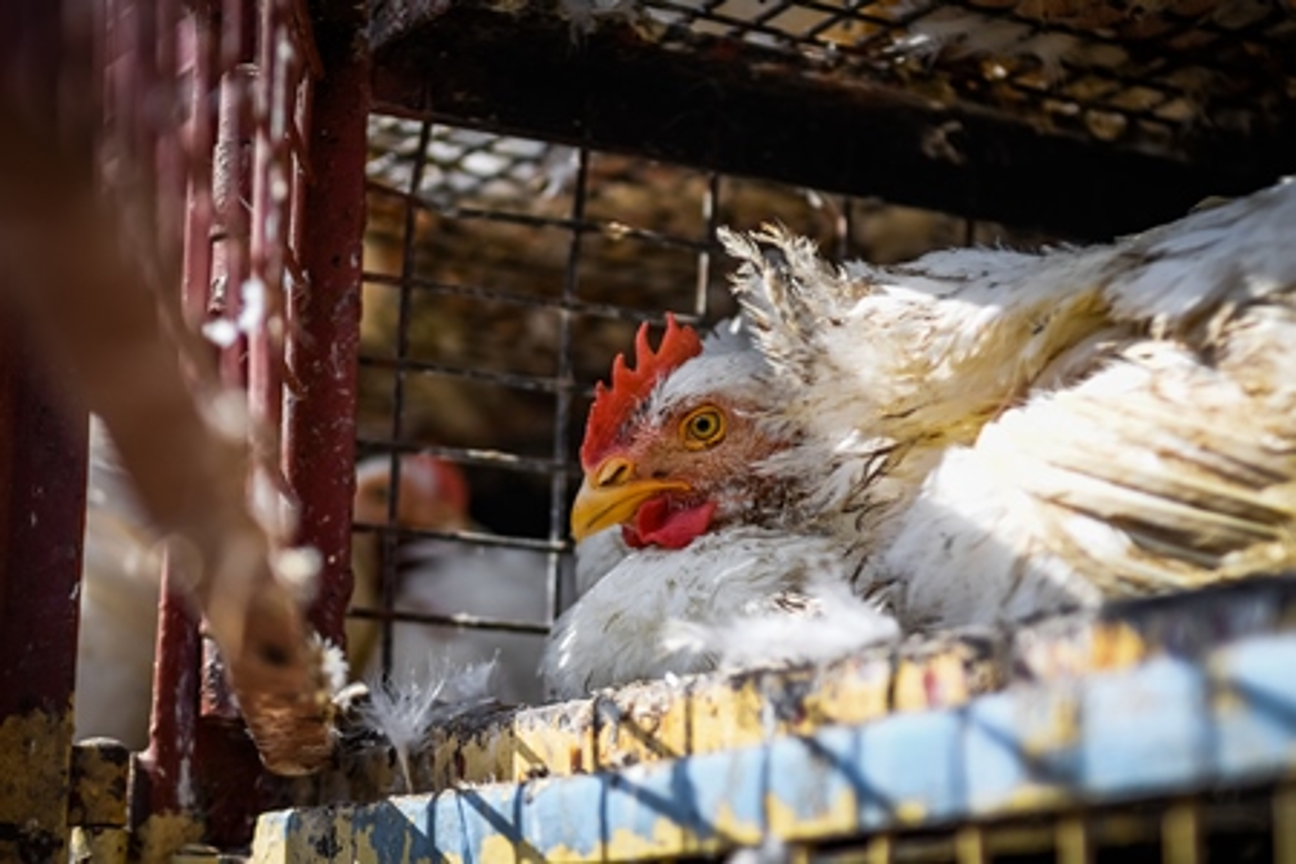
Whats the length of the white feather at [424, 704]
55 millimeters
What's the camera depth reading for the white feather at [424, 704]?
864 millimeters
